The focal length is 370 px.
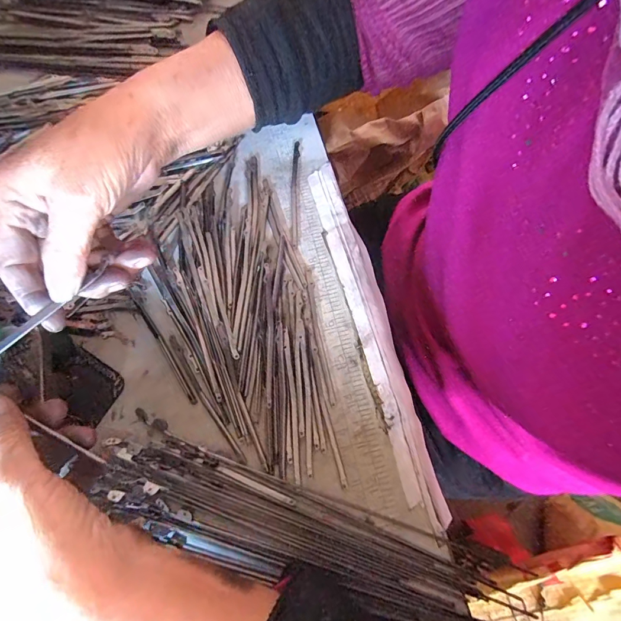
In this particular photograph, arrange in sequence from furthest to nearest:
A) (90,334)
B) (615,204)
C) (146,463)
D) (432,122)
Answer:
1. (432,122)
2. (90,334)
3. (146,463)
4. (615,204)

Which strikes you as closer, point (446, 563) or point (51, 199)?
point (51, 199)

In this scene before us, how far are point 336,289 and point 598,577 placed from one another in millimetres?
406

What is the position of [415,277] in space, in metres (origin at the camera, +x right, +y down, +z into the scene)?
(0.096, -0.030, 0.336)

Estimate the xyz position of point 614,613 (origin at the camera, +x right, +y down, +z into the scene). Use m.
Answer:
(0.295, 0.295, 0.356)

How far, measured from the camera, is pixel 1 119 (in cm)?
31.0

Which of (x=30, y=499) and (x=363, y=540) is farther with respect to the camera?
(x=363, y=540)

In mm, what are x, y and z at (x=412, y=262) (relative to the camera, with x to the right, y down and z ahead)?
(97, -46, 348)

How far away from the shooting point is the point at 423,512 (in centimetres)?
21.4

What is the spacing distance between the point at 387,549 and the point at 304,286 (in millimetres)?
168

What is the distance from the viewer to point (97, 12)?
353 millimetres

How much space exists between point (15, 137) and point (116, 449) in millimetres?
271

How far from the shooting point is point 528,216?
0.21 m

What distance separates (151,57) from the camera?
1.109 feet

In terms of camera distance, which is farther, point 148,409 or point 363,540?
point 148,409

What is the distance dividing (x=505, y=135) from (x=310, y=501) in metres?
0.24

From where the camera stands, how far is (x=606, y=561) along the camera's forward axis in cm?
36.4

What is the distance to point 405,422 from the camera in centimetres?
22.5

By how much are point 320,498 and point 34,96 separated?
1.325 feet

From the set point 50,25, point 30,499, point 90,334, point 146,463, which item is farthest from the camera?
point 50,25

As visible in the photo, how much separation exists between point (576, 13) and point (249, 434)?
26.3 cm

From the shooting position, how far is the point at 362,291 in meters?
0.26

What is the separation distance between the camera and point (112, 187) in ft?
0.63
